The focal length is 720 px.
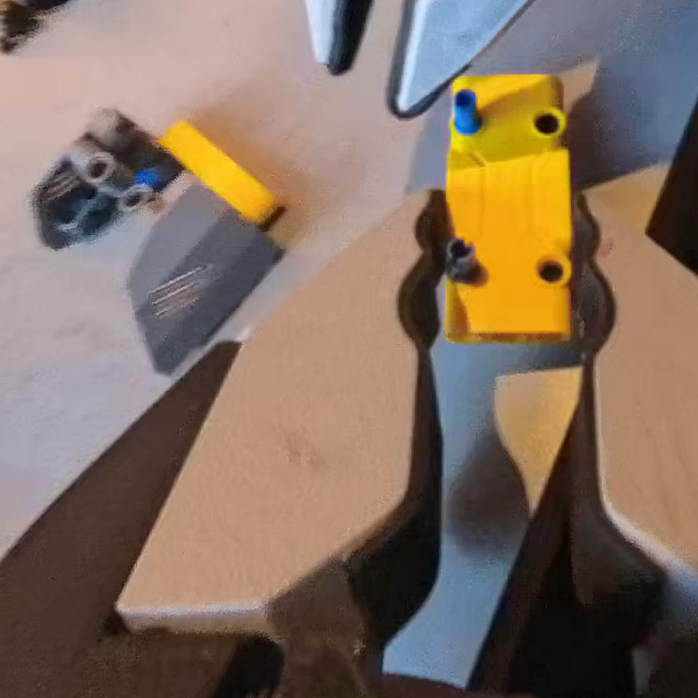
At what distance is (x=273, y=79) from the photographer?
19.2 cm

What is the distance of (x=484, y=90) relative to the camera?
14.1cm

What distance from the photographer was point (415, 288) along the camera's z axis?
0.345 ft

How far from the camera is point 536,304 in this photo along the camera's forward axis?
0.413 feet

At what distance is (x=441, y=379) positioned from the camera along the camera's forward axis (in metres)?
0.152

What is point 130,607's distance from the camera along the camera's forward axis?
0.073 meters

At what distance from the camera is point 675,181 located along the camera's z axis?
14.2 cm
